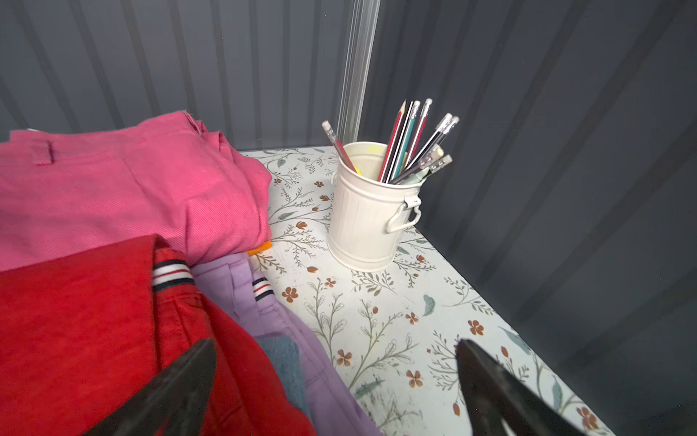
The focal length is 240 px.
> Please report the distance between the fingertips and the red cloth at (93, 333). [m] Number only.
0.122
